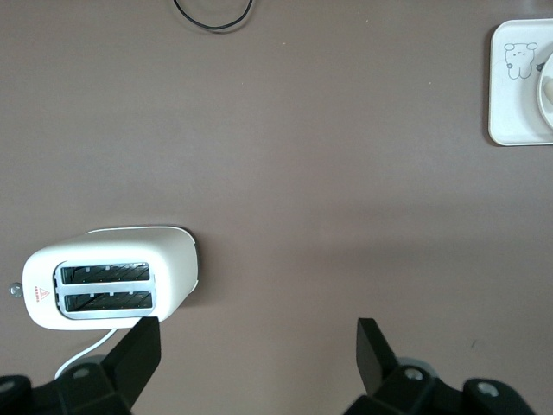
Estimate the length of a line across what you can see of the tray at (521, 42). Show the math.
True span ≈ 22.5 cm
Edge pixels: (520, 20), (520, 144)
Apparent span = 144 - 20 = 124 px
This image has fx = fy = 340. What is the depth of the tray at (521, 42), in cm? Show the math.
Depth = focal length × true span / apparent span = 340 × 22.5 / 124 = 61.7 cm
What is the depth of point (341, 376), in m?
0.656
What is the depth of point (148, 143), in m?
0.622
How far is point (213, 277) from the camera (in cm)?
64.1
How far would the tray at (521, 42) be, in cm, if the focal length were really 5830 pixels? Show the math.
Depth = focal length × true span / apparent span = 5830 × 22.5 / 124 = 1057.9 cm
